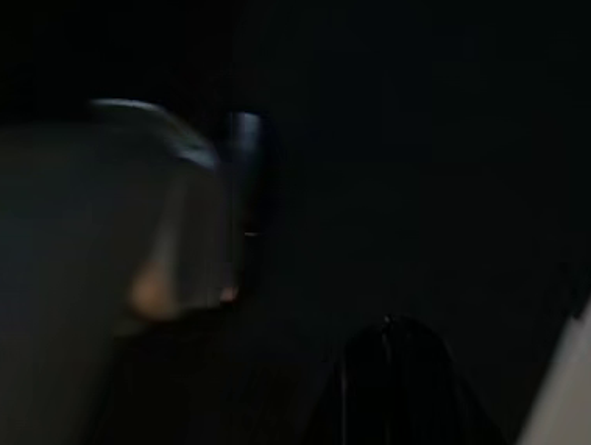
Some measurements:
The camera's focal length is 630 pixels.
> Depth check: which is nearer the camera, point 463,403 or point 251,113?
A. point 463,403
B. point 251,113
A.
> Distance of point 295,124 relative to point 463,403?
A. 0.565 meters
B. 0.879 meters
A.
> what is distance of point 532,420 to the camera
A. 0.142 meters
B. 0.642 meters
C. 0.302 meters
B.
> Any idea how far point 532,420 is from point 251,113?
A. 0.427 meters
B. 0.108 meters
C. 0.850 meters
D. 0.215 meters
A.
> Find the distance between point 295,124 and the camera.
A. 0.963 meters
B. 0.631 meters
B.
